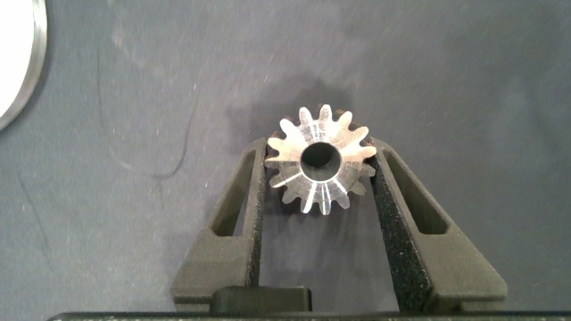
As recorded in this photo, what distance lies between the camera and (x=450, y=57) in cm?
13.4

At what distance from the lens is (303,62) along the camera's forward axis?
0.447 feet

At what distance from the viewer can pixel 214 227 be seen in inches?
3.10

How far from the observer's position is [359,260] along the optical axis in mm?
152

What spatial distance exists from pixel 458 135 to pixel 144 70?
0.508 feet

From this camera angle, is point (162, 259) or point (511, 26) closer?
point (511, 26)

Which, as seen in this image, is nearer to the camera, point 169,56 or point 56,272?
point 169,56

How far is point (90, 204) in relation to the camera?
151mm

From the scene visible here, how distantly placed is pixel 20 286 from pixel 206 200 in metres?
0.12

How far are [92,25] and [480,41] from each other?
7.16 inches

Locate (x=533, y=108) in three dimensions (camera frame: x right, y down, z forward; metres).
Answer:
(0.117, -0.025, 0.137)

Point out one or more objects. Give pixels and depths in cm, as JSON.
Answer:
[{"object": "white disc", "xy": [19, 61], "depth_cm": 13.4}]

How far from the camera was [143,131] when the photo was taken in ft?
0.47

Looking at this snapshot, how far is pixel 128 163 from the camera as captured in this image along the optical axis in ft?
0.48

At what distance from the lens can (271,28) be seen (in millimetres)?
134

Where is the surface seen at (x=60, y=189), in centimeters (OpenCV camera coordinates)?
(-12.0, 1.5, 15.0)

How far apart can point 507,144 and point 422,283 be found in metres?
0.11
